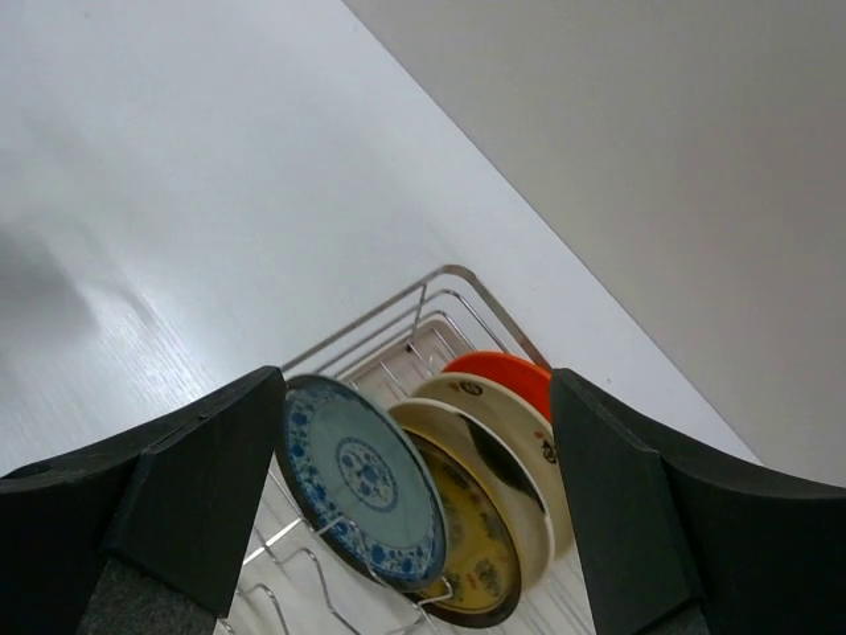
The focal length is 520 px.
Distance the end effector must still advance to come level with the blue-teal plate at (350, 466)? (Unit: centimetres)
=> 6 cm
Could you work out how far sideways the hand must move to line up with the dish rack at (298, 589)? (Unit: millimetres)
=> Left by 95 mm
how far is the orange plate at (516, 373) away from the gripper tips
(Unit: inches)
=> 8 in
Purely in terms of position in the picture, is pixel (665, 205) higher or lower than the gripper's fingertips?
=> Higher
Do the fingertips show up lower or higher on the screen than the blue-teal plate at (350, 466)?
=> Higher
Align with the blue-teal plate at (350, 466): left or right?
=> Left
